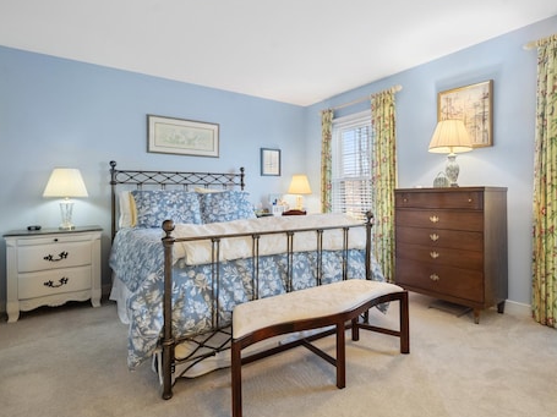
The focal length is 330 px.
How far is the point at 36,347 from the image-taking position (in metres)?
2.55

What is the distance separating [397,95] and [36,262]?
4.20 metres

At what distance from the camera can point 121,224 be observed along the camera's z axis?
3593 millimetres

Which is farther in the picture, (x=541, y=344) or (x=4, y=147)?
(x=4, y=147)

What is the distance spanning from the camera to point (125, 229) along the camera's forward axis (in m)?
3.43

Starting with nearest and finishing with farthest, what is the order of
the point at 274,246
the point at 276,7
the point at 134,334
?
the point at 134,334 < the point at 274,246 < the point at 276,7

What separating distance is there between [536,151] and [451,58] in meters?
1.34

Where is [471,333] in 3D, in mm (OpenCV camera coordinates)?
(1558, 1002, 2613)

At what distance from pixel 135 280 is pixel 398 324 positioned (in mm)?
2126

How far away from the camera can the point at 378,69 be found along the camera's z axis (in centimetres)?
391

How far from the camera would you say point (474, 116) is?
3242mm

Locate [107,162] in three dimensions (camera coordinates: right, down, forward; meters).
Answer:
(-1.94, -0.53, 3.89)

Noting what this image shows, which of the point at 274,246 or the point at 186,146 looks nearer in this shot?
the point at 274,246

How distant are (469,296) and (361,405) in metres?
1.64

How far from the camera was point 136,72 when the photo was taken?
403 cm

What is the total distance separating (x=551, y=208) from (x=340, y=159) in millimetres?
2728

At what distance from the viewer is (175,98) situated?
429 cm

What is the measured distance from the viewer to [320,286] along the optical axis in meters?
2.22

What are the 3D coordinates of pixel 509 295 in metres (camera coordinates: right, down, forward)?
(2.17, 0.81, 3.03)

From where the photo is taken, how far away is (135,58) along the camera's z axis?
362 centimetres

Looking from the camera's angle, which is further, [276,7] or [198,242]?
[276,7]

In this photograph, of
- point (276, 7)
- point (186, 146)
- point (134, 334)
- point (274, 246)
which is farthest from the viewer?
point (186, 146)

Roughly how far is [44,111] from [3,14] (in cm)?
96
